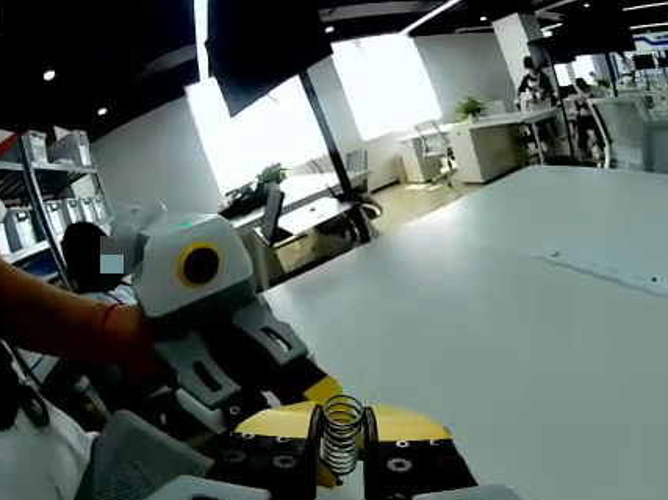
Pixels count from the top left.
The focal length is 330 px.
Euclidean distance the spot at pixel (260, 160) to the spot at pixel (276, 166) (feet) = 3
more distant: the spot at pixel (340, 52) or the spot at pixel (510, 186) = spot at pixel (340, 52)
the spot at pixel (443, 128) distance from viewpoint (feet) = 14
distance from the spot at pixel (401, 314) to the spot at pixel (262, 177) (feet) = 10
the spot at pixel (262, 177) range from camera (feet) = 11
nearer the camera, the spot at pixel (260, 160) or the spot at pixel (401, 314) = spot at pixel (401, 314)
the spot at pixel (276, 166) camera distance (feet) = 11
